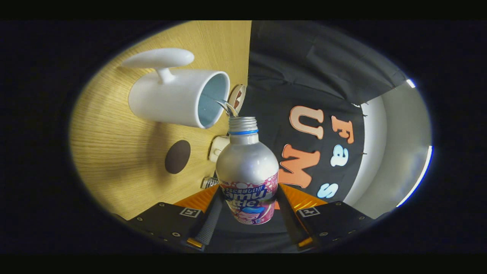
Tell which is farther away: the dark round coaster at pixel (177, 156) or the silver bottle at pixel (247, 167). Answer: dark round coaster
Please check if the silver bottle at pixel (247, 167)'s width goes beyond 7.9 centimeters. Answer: no
